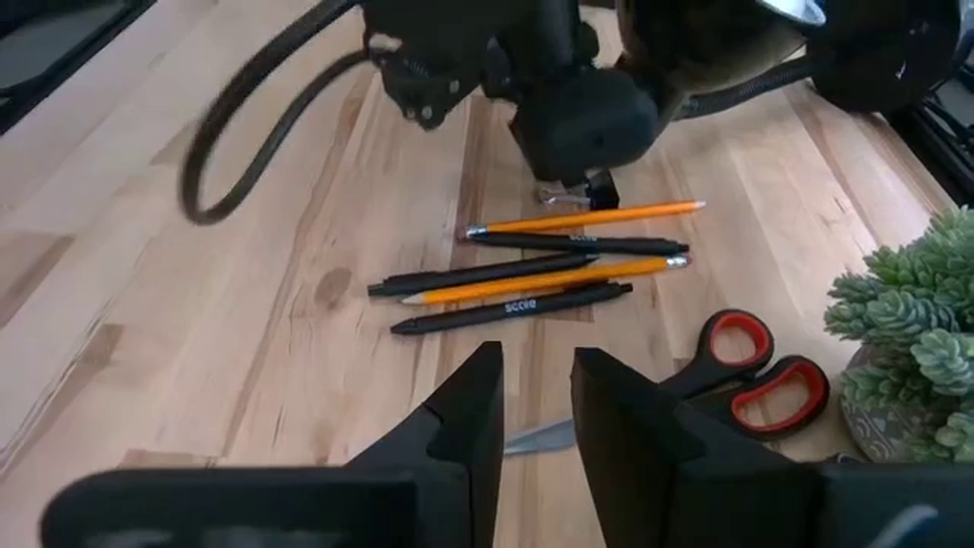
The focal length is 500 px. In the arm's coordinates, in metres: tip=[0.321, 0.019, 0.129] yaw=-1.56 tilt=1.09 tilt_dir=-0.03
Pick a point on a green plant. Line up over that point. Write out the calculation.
Green plant: at (913, 335)
Where the gripper would land: (495, 531)
Gap right in the image ~ 0.147 m
Gap up in the image ~ 0.045 m
Image right, in the arm's axes = (cos(yaw), sin(yaw)) = (cos(-1.56), sin(-1.56)) = (0.011, -1.000)
Image up, in the arm's axes = (-sin(yaw), cos(yaw)) = (1.000, 0.011)
Move = gap right * image right + gap up * image up = 0.147 * (0.011, -1.000) + 0.045 * (1.000, 0.011) = (0.047, -0.147) m
Goal = tip + move = (0.321, 0.019) + (0.047, -0.147) = (0.368, -0.128) m
Length of the move = sqrt(0.047**2 + (-0.147)**2) = 0.154 m
Lined up before moving (within 0.02 m)? 0.154 >= 0.02, so no
